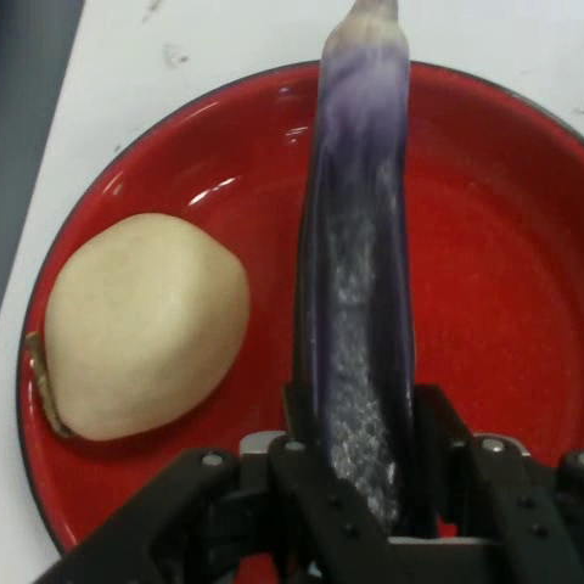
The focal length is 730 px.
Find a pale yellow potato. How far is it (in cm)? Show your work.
Pixel: (146, 324)
Edge pixels: (119, 438), (169, 216)
Span in the image = √((169 − 119)² + (438 − 216)²) = 228 px
True span ≈ 8.4 cm
Distance from the camera = focal length × true span ÷ span in the image = 730 × 8.4 ÷ 228 = 26.9 cm
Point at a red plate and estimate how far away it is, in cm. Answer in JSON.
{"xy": [533, 280], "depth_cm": 28.6}
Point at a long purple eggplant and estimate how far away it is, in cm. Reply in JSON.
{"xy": [361, 254], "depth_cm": 18.4}
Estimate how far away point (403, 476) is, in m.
0.171
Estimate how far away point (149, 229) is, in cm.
26.8
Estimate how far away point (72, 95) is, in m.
0.376
